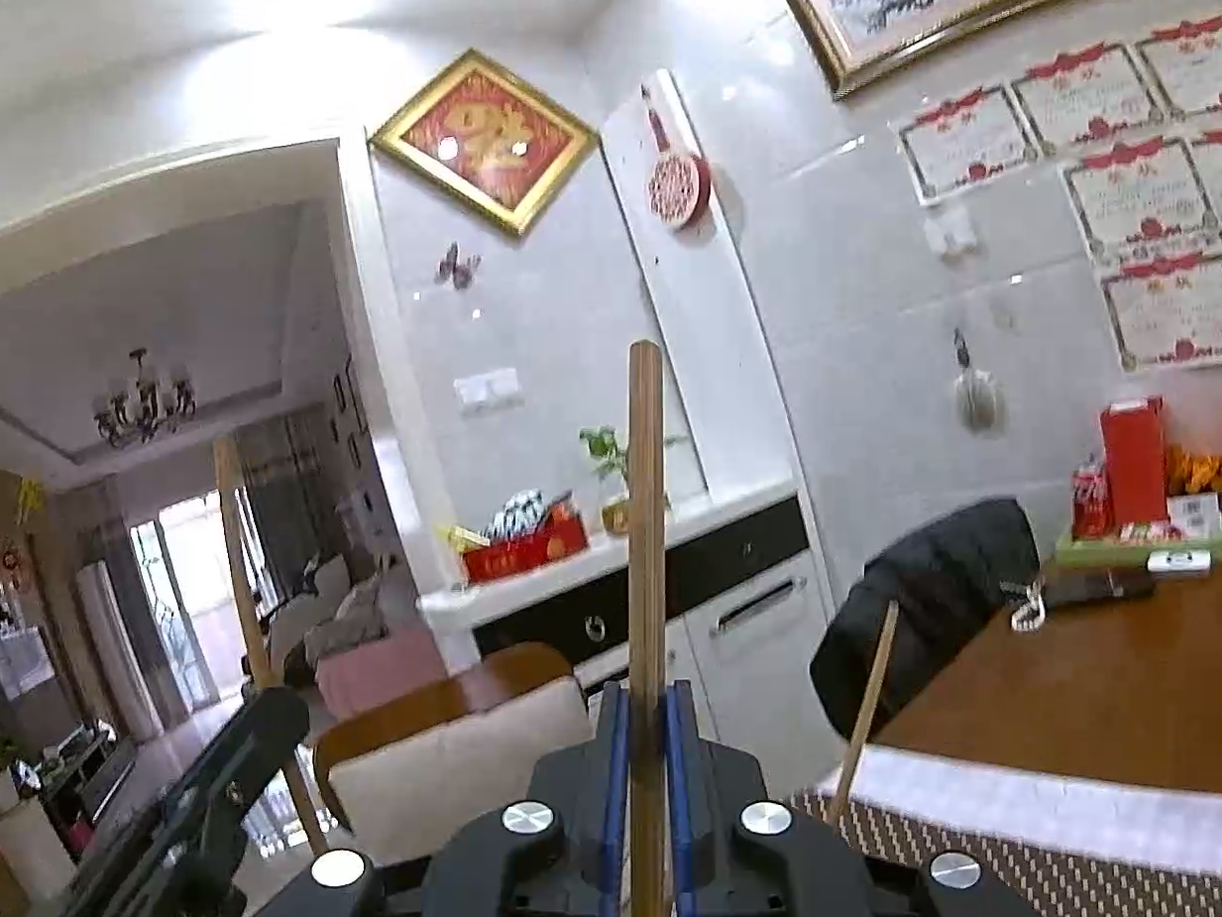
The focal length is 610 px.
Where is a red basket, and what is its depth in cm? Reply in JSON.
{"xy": [507, 558], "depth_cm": 120.5}
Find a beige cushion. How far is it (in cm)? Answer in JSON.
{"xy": [408, 795], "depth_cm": 77.6}
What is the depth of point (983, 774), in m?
0.425
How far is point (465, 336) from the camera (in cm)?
139.8
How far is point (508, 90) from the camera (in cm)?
143.8
